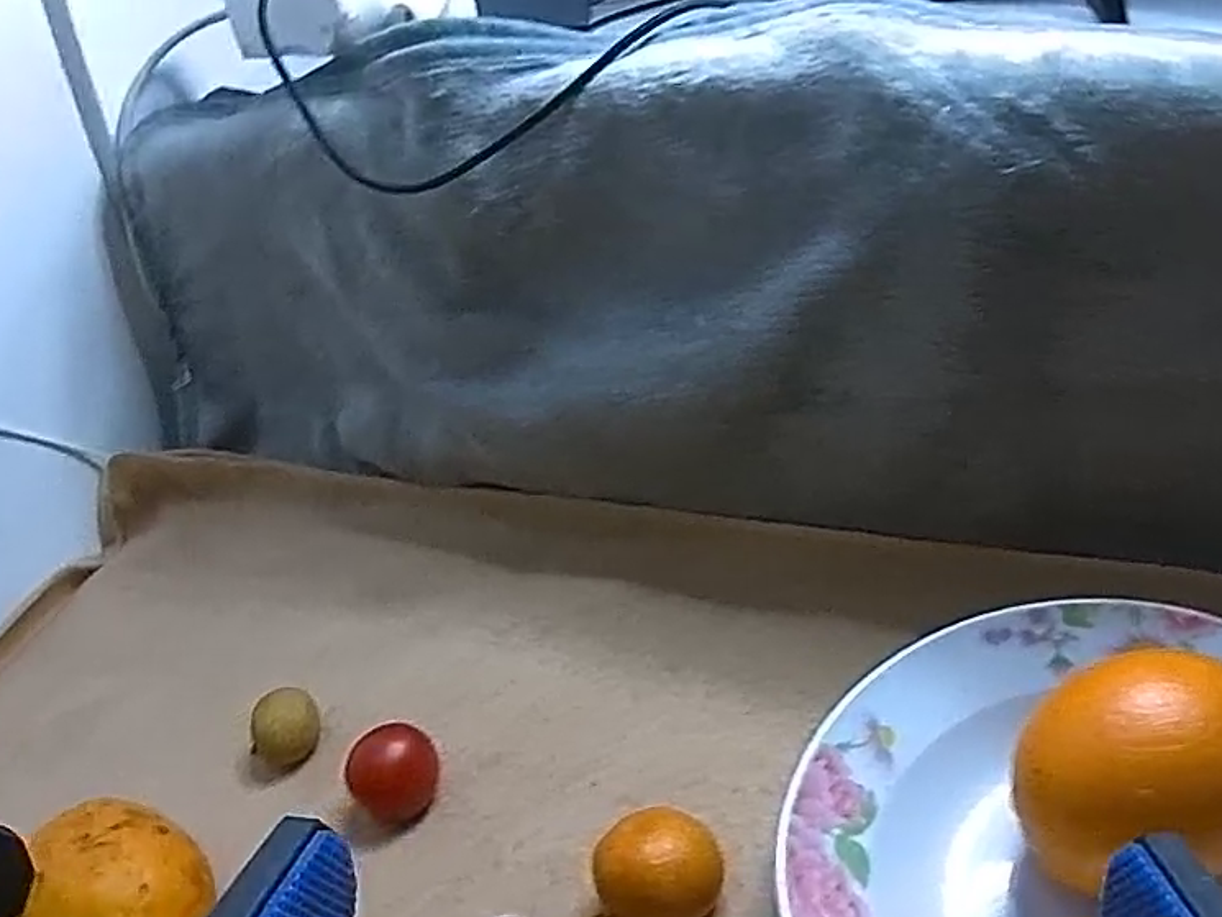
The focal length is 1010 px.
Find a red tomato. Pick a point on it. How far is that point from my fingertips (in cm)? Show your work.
Where the fingertips would meet: at (728, 840), depth ≈ 12.9 cm
Red tomato: at (389, 768), depth ≈ 31.3 cm
Forward = object depth - fingertip depth = 31.3 - 12.9 = 18.4 cm
Right of the fingertips ≈ -10.9 cm
Down from the fingertips ≈ 3.1 cm
Straight-line distance = √(forward² + right² + down²) = √(18.4² + (-10.9)² + 3.1²) = 21.6 cm
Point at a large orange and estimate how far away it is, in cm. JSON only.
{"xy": [1149, 768], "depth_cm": 22.1}
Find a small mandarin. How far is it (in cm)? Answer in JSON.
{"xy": [655, 871], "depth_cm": 26.1}
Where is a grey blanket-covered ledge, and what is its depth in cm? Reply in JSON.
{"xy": [1042, 264], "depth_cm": 27.4}
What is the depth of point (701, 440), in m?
0.353
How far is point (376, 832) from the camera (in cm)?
31.9
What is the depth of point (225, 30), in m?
0.451
